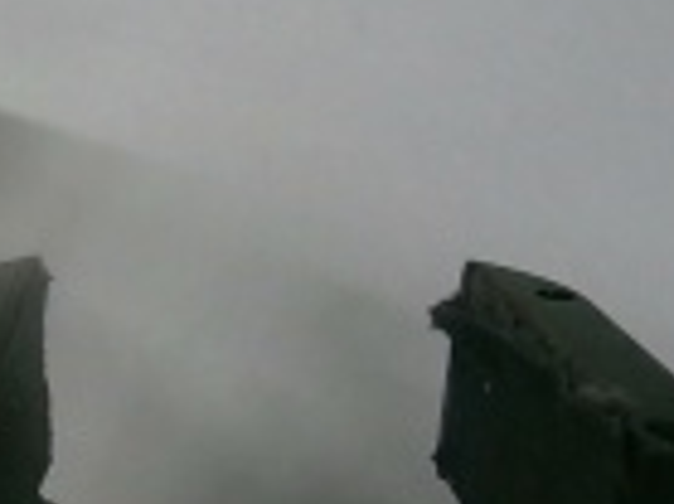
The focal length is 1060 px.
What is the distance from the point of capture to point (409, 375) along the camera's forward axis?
13.9cm

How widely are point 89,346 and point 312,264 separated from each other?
3.2 cm

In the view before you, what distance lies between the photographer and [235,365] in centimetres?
13.7

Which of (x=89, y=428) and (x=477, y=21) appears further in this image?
(x=477, y=21)

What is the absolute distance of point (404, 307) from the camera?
0.143 metres

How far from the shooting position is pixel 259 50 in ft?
0.536

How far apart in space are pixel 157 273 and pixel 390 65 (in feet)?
0.161

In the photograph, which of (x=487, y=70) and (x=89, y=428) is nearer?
(x=89, y=428)

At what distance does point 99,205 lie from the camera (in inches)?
5.81

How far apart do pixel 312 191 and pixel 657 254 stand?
0.152 ft

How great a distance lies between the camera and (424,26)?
16.8 cm

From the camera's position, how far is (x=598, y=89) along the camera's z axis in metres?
0.164

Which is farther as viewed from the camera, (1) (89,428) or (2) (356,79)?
(2) (356,79)

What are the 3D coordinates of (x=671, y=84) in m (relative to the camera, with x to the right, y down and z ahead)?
(0.047, -0.024, 0.165)

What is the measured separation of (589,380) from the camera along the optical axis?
8.0 cm

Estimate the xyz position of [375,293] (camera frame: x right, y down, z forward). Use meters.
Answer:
(0.005, 0.006, 0.144)

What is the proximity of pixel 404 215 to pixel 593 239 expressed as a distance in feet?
0.083

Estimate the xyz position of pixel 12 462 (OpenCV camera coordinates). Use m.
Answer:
(-0.025, 0.017, 0.079)

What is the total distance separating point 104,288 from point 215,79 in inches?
1.52

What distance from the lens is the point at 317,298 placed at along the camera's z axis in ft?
0.469

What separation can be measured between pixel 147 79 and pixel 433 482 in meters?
0.073
